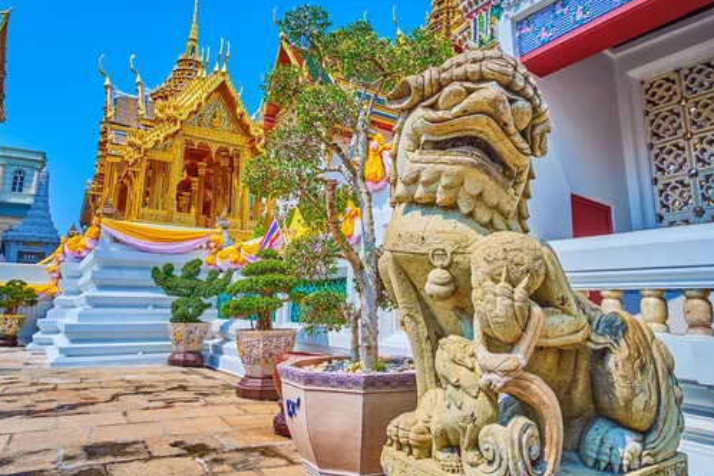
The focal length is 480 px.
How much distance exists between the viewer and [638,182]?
496 cm

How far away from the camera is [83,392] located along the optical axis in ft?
16.1

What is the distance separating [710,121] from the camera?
4470 mm

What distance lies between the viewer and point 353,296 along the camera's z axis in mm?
4414

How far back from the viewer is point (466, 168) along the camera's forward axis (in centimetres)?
129

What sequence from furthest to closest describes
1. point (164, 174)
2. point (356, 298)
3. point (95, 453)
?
point (164, 174)
point (356, 298)
point (95, 453)

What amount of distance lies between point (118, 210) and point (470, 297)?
14342mm

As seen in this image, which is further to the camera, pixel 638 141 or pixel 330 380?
pixel 638 141

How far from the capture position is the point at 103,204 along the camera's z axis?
44.0 feet

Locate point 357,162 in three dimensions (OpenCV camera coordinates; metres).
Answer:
(0.01, -0.42, 2.65)

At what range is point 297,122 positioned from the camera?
2.79m

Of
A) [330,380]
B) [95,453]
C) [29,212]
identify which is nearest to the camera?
[330,380]

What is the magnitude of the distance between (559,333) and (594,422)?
30 centimetres

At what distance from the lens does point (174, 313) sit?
22.9ft

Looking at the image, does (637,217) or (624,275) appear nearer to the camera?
(624,275)

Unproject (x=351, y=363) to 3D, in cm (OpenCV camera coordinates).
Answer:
(-2, 63, 248)

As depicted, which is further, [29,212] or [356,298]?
[29,212]

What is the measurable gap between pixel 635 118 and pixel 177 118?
9.96 metres

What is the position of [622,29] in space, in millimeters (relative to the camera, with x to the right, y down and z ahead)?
(2134, -1673, 3745)

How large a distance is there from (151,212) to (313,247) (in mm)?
9795

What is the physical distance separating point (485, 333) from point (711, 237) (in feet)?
6.42

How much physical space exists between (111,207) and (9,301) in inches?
138

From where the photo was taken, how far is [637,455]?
3.85 feet
